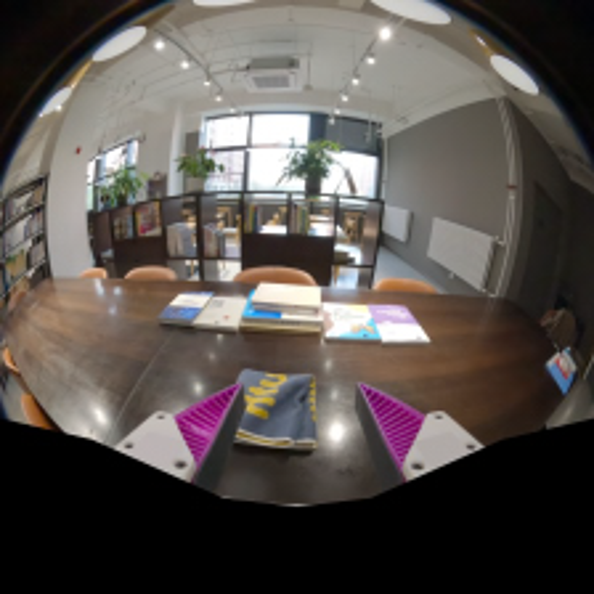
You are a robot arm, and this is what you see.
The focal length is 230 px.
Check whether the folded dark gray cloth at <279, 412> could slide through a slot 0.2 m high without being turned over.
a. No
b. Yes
b

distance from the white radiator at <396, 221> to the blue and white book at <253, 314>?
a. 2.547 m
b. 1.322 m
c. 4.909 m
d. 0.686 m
c

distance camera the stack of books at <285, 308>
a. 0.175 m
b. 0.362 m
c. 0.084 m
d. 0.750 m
d

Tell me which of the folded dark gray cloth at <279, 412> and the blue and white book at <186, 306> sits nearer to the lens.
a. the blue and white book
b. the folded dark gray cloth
b

